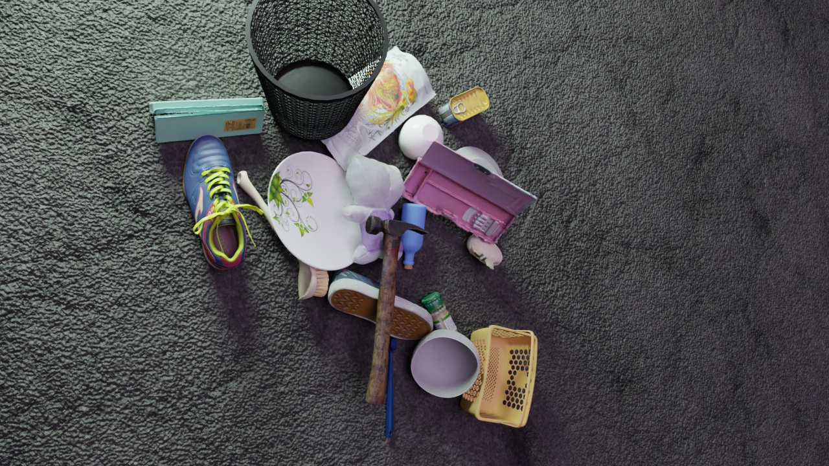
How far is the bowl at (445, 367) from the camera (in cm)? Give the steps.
Edge pixels: (410, 363), (480, 363)
Physical span across the line of sight ≈ 13.7 cm
Span in pixels = 480 - 410 = 70 px
Focal length ≈ 590 px
Distance = focal length · physical span / span in pixels = 590 · 13.7 / 70 = 115.5 cm
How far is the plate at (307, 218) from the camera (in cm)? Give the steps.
Edge pixels: (315, 152), (315, 268)
Physical span across the line of sight ≈ 21.8 cm
Span in pixels = 268 - 152 = 116 px
Distance = focal length · physical span / span in pixels = 590 · 21.8 / 116 = 110.9 cm
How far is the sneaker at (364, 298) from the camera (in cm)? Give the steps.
Edge pixels: (330, 283), (429, 331)
Physical span across the line of sight ≈ 21.3 cm
Span in pixels = √((429 - 330)² + (331 - 283)²) = 110 px
Distance = focal length · physical span / span in pixels = 590 · 21.3 / 110 = 114.2 cm
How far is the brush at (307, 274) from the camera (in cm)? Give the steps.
Edge pixels: (245, 170), (312, 297)
Physical span across the line of sight ≈ 26.1 cm
Span in pixels = √((312 - 245)² + (297 - 170)²) = 144 px
Distance = focal length · physical span / span in pixels = 590 · 26.1 / 144 = 106.9 cm
